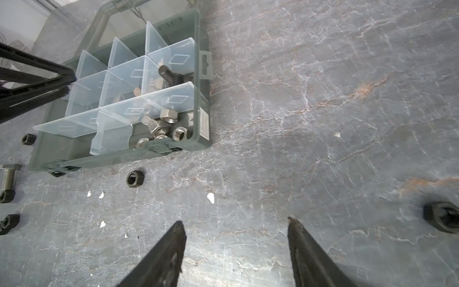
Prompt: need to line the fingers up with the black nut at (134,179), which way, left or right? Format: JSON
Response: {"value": "left"}

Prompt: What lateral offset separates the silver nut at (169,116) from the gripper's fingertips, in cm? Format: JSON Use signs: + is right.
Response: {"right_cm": -9.0}

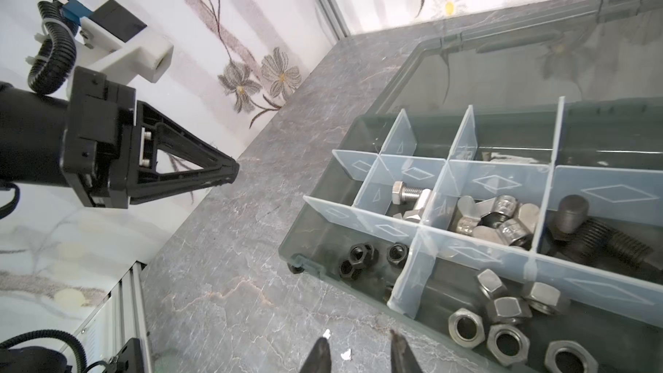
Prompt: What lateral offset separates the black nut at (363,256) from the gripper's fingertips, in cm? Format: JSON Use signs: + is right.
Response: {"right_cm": 0.7}

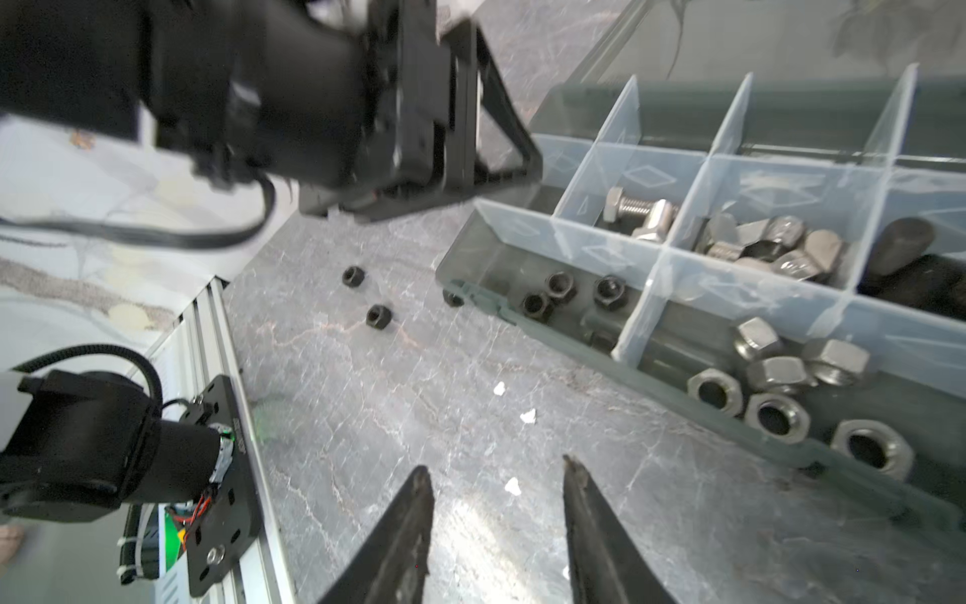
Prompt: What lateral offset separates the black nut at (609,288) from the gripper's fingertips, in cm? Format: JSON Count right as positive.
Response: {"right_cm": 8.2}

